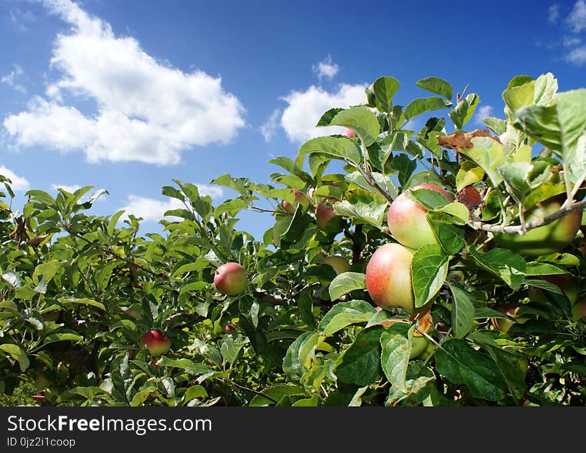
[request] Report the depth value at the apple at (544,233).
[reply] ~0.518 metres
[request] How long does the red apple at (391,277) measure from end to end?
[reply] ~0.063 metres
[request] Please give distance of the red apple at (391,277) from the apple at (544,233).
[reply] ~0.146 metres
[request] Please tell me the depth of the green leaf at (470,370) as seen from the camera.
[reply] ~0.577 metres
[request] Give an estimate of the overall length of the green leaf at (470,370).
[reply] ~0.080 metres
